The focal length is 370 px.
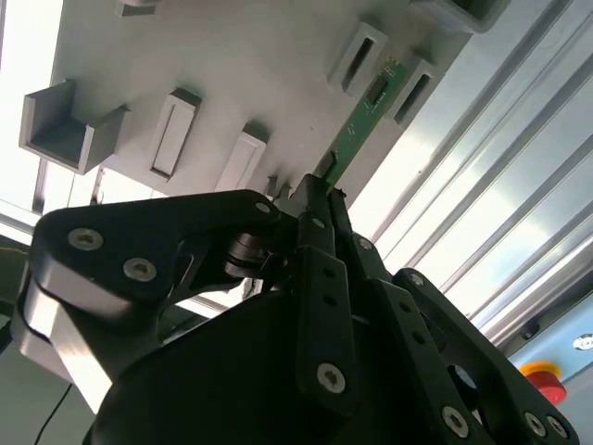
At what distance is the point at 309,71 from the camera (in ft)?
0.701

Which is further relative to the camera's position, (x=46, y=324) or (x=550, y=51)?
(x=550, y=51)

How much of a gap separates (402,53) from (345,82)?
0.039 meters

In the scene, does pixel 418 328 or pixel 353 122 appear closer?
pixel 418 328

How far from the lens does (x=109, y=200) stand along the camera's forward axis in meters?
0.277

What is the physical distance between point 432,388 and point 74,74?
0.825ft

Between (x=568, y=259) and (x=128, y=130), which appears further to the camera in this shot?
(x=568, y=259)

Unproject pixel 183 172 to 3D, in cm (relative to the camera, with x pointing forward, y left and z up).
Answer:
(24.9, 7.6, 3.2)

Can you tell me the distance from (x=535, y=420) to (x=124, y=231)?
0.101 metres

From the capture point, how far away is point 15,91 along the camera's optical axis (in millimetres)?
235

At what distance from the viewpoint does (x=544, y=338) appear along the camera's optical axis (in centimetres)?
28.8

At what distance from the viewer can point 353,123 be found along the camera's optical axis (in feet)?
0.528

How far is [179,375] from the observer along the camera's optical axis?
6.1 centimetres

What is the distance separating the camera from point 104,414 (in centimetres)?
5.3

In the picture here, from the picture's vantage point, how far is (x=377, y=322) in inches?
3.70

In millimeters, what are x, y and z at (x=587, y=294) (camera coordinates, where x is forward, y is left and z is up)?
(273, -220, -56)

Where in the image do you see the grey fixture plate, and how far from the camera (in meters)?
(232, 64), 0.213 meters
